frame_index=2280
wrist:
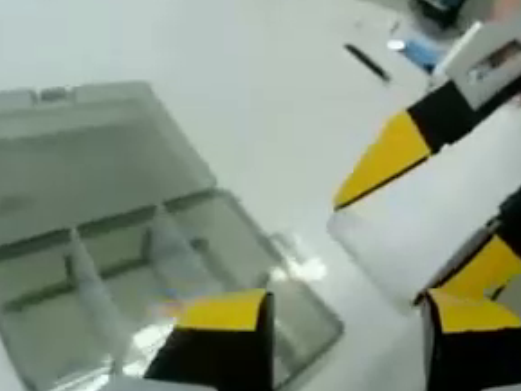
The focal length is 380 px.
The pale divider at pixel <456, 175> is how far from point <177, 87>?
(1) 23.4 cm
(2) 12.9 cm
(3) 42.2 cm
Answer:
3
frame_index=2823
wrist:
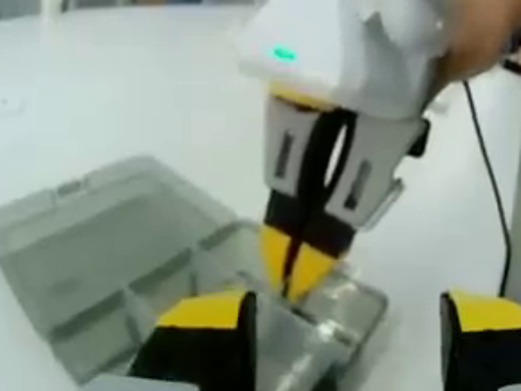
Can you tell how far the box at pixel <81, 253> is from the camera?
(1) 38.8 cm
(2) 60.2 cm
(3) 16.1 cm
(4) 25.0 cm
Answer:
4
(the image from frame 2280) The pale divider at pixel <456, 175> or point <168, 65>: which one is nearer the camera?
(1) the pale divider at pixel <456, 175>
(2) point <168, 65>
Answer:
2
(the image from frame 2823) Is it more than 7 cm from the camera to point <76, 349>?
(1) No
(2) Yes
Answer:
2
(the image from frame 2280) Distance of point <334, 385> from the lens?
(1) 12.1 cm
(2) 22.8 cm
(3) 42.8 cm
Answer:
2
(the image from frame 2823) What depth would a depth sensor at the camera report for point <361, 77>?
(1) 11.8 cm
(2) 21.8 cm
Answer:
1
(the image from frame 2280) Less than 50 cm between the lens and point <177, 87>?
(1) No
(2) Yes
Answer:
2
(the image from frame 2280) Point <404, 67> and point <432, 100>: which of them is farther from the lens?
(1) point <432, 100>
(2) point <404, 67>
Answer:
2
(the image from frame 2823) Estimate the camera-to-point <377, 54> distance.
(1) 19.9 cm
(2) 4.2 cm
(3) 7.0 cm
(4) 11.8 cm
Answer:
4
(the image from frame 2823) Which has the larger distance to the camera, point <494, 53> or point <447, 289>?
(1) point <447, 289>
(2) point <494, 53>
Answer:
1
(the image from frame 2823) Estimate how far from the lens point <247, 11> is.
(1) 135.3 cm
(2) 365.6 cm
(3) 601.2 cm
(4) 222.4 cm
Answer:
1
